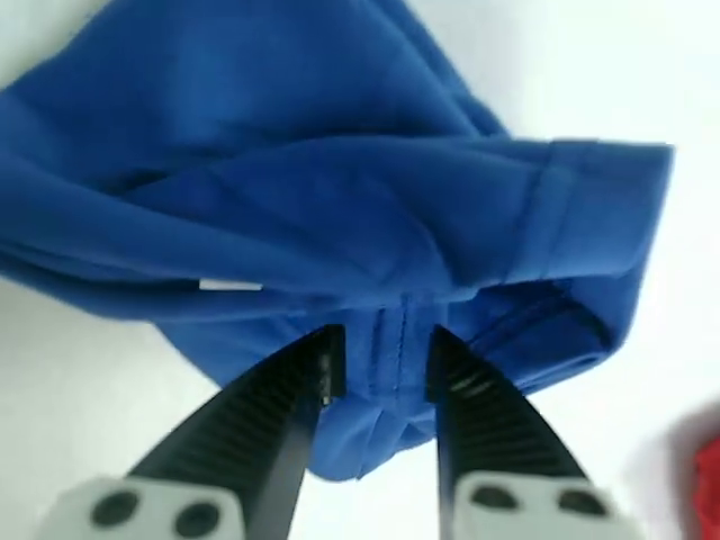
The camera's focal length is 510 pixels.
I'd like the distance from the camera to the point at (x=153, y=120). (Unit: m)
0.137 m

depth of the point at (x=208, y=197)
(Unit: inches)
5.5 in

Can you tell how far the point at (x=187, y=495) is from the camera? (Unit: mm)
73 mm

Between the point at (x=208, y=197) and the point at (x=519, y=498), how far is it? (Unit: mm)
106 mm

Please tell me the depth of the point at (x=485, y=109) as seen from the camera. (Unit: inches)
6.1 in

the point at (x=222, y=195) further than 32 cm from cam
no

